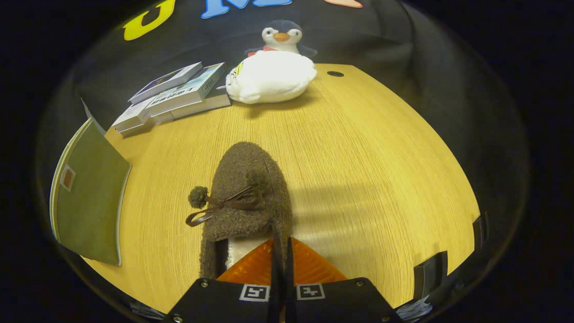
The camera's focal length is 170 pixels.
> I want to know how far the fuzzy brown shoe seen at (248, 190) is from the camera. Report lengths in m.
Approx. 0.145 meters
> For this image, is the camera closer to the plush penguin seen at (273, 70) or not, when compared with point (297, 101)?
Yes
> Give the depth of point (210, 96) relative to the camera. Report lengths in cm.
Approx. 33.2 centimeters
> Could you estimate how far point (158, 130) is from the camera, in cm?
Approx. 34.3 centimeters
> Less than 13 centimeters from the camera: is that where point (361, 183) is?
No
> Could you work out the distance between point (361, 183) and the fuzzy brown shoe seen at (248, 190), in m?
Approx. 0.152 meters
